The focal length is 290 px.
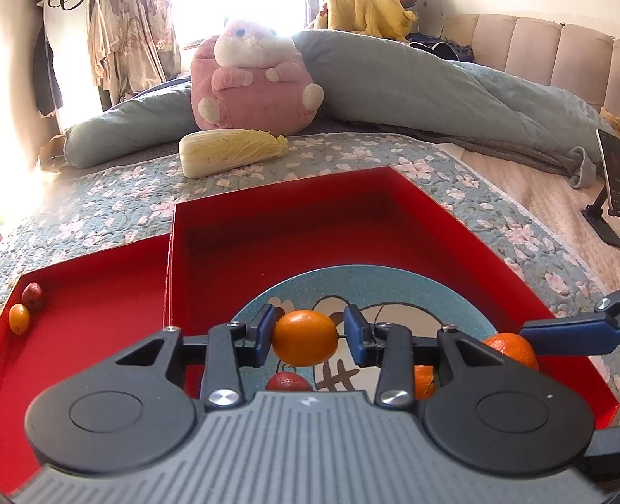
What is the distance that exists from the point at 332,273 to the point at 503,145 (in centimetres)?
61.8

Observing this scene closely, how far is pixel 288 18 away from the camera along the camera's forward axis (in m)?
1.88

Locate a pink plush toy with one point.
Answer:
[252,78]

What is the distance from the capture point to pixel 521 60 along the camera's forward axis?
0.96 m

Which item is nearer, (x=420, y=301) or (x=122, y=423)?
(x=122, y=423)

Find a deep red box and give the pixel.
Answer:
[387,216]

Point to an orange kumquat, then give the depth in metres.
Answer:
(304,337), 0.131 metres

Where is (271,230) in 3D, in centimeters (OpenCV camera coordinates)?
(-4.1, -1.4, 30.1)

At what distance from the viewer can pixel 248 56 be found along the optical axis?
53.4cm

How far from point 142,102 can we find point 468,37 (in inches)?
71.28

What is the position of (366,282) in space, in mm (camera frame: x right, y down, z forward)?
(44, 30, 227)

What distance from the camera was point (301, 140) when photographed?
2.009 ft

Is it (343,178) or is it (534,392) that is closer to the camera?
(534,392)

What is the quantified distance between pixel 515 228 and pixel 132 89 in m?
2.46

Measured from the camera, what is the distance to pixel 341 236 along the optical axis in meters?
0.31

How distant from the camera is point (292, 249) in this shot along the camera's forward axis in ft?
0.96

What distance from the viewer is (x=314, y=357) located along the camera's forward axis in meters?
0.13

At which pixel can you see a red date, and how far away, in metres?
(288, 381), 0.156 metres

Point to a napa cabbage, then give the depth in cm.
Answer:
(232, 151), 47.3 cm

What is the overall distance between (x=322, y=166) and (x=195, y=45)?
2.18m

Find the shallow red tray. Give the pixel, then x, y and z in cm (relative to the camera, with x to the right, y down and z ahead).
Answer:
[97,330], at (-20.3, 8.2, 21.2)

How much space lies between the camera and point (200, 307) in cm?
23.5

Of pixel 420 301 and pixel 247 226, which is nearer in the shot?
pixel 420 301
